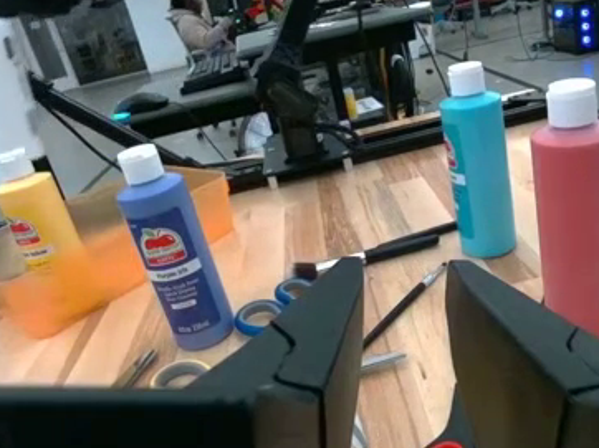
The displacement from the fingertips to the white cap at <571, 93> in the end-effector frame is 11 centimetres to the right, 0 centimetres up and 20 centimetres forward.
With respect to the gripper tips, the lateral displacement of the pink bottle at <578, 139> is 11 centimetres to the right.
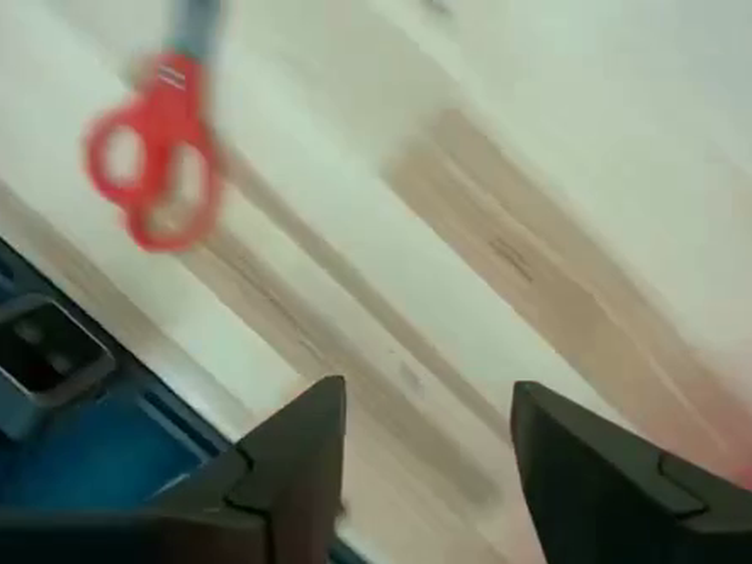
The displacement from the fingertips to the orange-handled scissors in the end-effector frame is 10 centimetres to the left, 5 centimetres up and 13 centimetres forward.
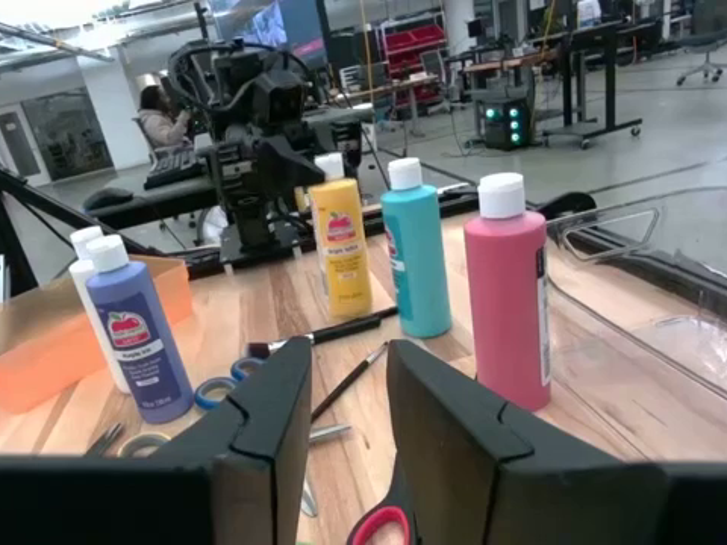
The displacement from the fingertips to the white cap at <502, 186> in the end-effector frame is 11 centimetres to the right, 0 centimetres up and 20 centimetres forward.
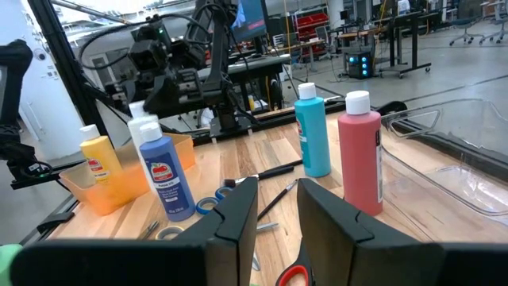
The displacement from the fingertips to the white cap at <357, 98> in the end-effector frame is 11 centimetres to the right, 0 centimetres up and 20 centimetres forward.
